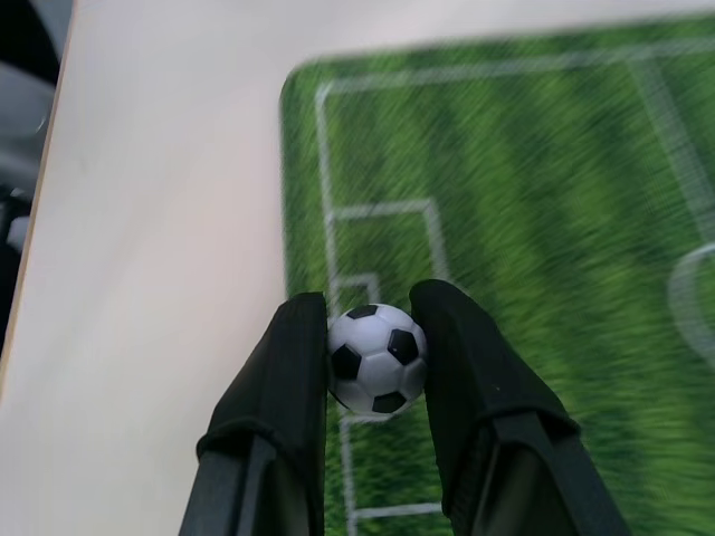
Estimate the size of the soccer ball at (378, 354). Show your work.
Physical size ≈ 2.2 cm
Edges: (378, 304), (378, 419)
Size in the image = 419 - 304 = 115 px
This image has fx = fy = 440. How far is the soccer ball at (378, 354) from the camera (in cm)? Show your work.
Distance = focal length × physical size / size in the image = 440 × 2.2 / 115 = 8.4 cm
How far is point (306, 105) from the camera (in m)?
0.144
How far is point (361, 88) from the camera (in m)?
0.144
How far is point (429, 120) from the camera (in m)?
0.138
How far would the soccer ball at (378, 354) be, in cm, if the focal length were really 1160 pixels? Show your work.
Distance = focal length × physical size / size in the image = 1160 × 2.2 / 115 = 22.2 cm
